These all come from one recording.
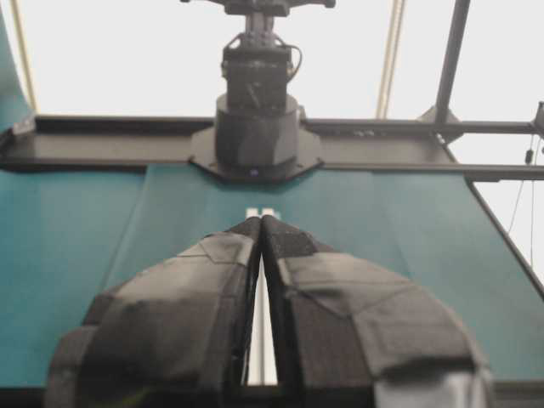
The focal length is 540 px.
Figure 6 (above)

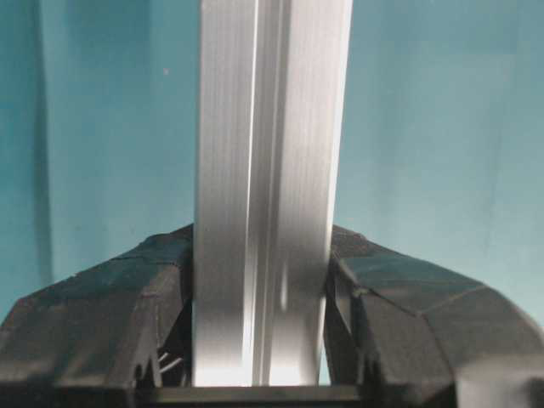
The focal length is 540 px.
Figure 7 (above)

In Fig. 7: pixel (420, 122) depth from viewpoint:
36.0 cm
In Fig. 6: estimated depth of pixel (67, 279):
42.7 cm
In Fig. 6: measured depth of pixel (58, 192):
55.0 cm
